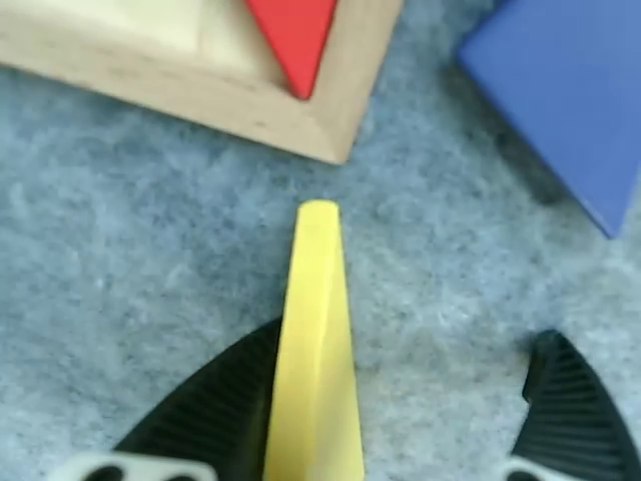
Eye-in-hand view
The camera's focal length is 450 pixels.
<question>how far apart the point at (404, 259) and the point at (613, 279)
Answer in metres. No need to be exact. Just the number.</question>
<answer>0.04</answer>
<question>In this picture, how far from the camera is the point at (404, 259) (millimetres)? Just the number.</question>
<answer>95</answer>
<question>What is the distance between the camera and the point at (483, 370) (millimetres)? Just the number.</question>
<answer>111</answer>
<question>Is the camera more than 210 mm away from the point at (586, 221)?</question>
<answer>no</answer>
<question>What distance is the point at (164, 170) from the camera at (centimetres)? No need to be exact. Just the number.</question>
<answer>9</answer>
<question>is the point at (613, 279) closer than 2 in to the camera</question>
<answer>no</answer>
